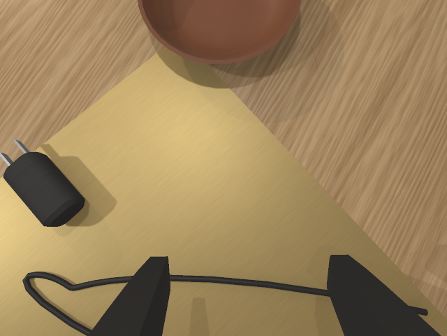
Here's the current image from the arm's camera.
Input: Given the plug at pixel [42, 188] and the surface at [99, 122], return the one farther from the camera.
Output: The surface at [99, 122] is the more distant one.
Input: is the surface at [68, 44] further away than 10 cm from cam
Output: yes
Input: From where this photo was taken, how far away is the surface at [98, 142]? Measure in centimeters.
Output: Around 23.1 cm.
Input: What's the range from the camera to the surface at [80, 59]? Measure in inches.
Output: Roughly 9.6 in.
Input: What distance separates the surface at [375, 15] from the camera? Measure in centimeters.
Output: About 24.5 cm.
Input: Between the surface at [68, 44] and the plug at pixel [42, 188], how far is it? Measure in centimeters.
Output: Somewhere around 11.6 cm.
